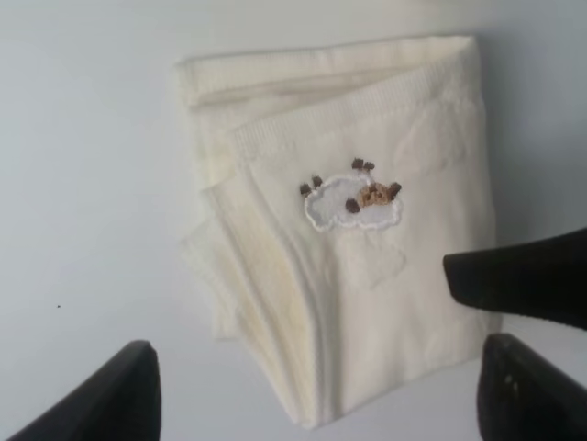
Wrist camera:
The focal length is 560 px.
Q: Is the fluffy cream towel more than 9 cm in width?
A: yes
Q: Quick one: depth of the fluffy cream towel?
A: 24 cm
